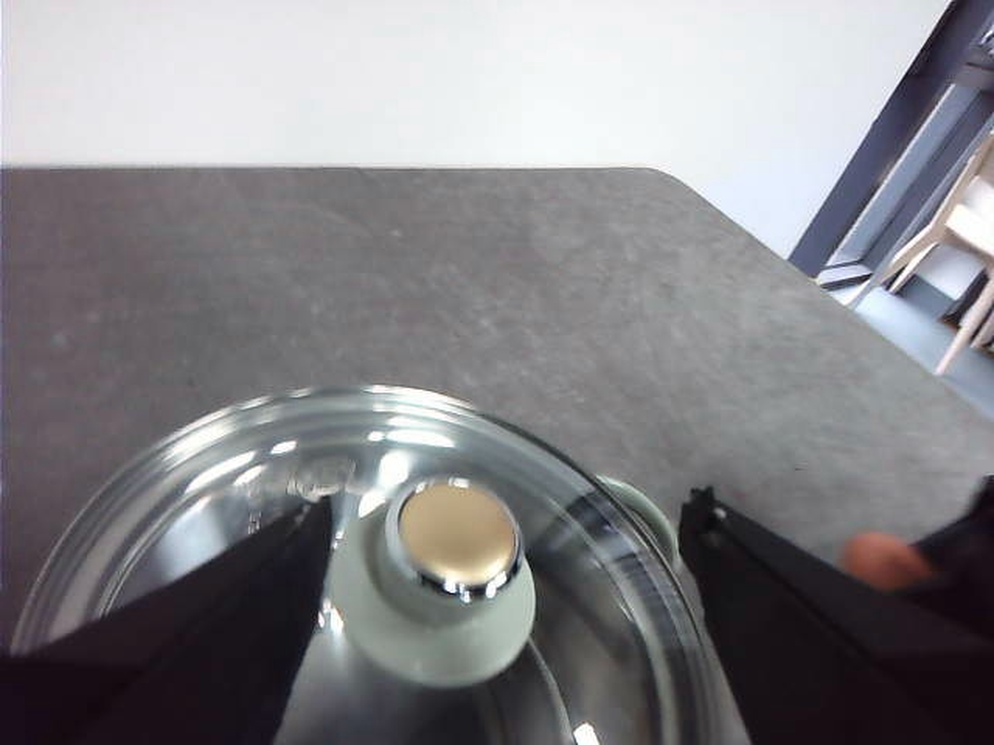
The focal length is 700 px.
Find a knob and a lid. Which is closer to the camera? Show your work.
Knob: pixel (457, 539), depth: about 22.3 cm
Lid: pixel (233, 498), depth: about 29.9 cm
Compare the depths: 22.3 < 29.9
Closer: knob
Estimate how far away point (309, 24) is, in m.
0.646
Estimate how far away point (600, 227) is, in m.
0.860
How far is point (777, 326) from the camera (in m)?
0.813
